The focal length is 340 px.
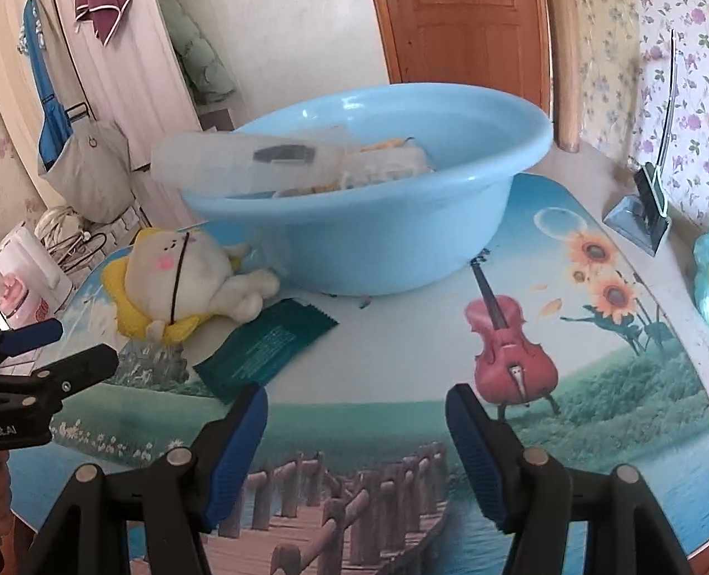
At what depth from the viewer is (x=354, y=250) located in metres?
0.168

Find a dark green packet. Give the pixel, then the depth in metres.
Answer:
[266, 349], 0.191 metres

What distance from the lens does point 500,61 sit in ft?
4.316

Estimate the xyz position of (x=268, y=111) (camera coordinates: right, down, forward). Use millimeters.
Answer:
(-410, -839, 1434)

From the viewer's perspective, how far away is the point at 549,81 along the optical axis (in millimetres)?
1359

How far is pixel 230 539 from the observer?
0.119 metres

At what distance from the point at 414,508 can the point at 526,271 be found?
16.5cm

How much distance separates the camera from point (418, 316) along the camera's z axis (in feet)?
0.659

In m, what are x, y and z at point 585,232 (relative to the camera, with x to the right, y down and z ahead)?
(0.186, -0.046, 0.226)

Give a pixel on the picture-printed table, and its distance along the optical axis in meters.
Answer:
(361,424), 0.156 meters

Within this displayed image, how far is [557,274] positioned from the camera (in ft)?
0.660

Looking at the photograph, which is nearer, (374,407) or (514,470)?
(514,470)

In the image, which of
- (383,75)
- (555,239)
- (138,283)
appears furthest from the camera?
(383,75)

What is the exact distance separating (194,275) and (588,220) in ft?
1.021

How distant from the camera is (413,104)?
0.291m

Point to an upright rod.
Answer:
[664,130]

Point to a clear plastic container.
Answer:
(244, 161)

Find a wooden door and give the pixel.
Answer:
(461, 3)

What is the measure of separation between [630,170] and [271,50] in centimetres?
170.8

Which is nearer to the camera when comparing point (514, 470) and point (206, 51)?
point (514, 470)

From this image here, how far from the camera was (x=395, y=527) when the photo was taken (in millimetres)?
116

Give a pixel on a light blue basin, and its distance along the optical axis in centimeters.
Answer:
(378, 225), 15.1 centimeters

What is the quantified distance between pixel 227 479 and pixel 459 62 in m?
1.780
